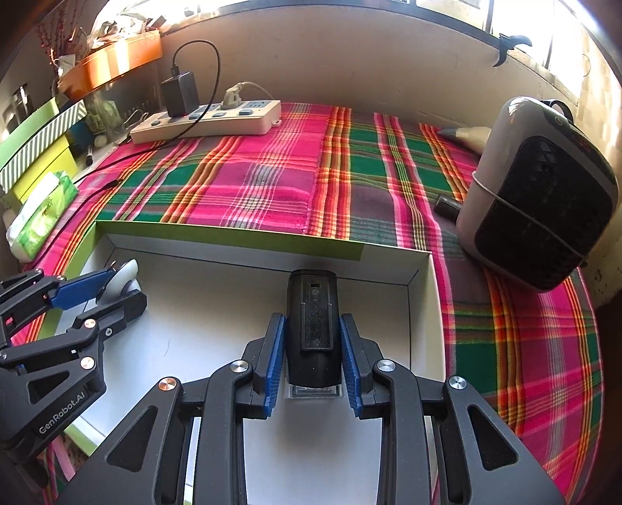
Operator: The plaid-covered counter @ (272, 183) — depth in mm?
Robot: 203 mm
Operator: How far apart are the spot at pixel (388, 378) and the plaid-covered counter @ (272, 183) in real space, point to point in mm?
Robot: 181 mm
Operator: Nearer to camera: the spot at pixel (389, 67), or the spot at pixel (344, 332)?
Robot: The spot at pixel (344, 332)
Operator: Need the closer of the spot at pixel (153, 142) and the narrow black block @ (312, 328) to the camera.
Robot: The narrow black block @ (312, 328)
